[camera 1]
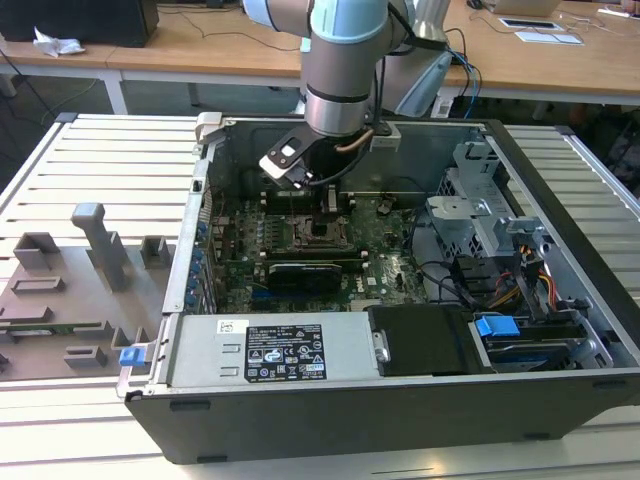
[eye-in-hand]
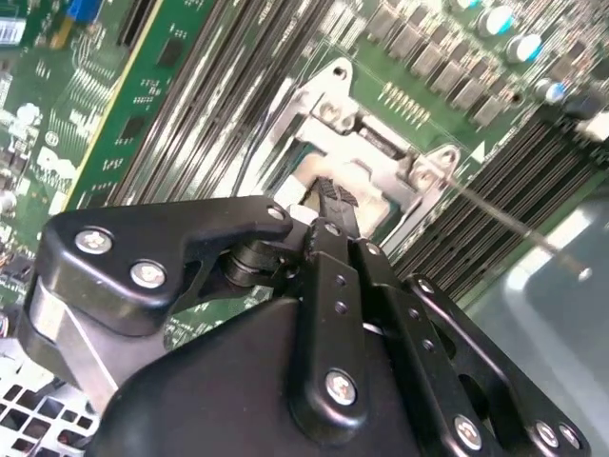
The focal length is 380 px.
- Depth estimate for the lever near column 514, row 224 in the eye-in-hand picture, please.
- ~6.6 in
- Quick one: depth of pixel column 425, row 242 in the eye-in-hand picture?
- ~6.8 in
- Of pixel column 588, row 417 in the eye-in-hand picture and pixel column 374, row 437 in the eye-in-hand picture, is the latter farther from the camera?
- no
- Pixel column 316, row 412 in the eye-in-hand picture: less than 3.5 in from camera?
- yes
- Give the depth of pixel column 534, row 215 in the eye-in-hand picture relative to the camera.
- ~6.5 in
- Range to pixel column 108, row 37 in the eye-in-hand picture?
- ~5.4 in
